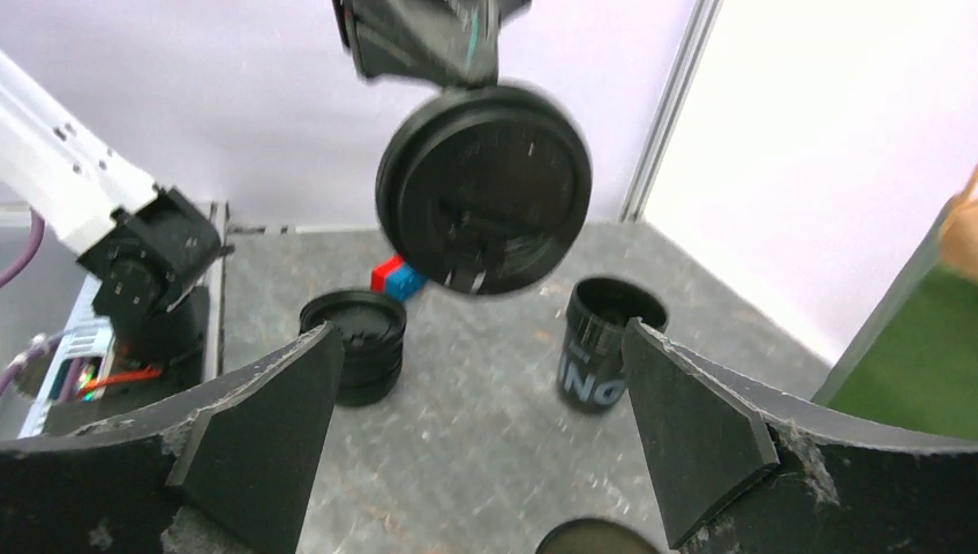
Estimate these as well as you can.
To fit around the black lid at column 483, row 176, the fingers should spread 8.2 centimeters.
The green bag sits 28.1 centimeters from the camera.
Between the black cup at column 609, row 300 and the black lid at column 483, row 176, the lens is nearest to the black lid.
